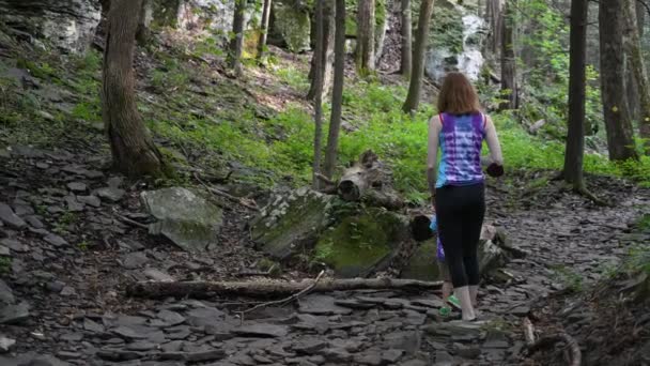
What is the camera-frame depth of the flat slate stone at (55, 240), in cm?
665.2
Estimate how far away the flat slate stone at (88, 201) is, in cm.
769.3
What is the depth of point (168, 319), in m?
5.621
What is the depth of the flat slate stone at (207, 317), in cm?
574.2
